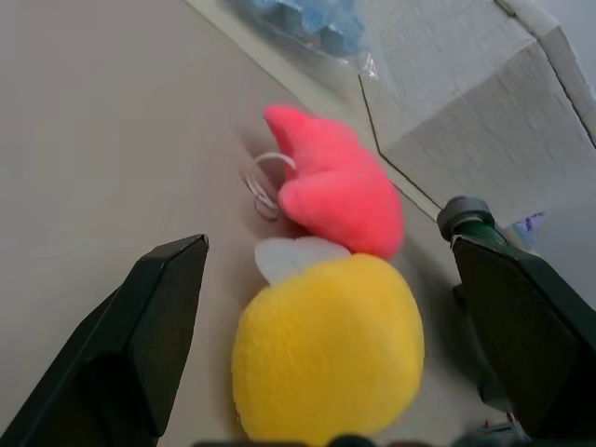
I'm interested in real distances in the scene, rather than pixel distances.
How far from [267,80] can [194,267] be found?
23.3 cm

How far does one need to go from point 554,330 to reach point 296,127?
0.503 ft

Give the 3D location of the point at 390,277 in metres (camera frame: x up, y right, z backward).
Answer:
(-0.022, 0.038, -0.150)

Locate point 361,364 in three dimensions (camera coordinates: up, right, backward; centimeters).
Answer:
(-4.5, 2.0, -11.6)

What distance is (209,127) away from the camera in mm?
203

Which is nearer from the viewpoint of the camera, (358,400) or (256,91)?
(358,400)

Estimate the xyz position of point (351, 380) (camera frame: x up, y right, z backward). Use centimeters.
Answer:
(-4.9, 1.7, -11.4)

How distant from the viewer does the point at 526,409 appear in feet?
0.23

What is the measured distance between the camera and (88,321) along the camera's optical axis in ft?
0.21

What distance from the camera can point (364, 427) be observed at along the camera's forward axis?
115 mm

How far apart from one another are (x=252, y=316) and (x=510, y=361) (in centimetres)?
7.2

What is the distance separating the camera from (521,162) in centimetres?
40.6

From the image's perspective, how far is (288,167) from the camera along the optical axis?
0.613 feet

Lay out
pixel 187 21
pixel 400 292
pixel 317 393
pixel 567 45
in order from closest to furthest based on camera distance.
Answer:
1. pixel 317 393
2. pixel 400 292
3. pixel 187 21
4. pixel 567 45

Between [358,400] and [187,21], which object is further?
[187,21]

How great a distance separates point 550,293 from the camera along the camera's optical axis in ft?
0.22

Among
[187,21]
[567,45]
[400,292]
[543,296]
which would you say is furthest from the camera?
[567,45]

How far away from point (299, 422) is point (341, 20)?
350 millimetres

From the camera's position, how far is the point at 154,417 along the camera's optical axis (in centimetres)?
6.6

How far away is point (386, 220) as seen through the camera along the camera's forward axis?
0.19 m

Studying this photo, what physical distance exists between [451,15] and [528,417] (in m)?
0.42

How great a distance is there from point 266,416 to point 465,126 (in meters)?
0.35

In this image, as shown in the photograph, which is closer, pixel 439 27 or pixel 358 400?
pixel 358 400
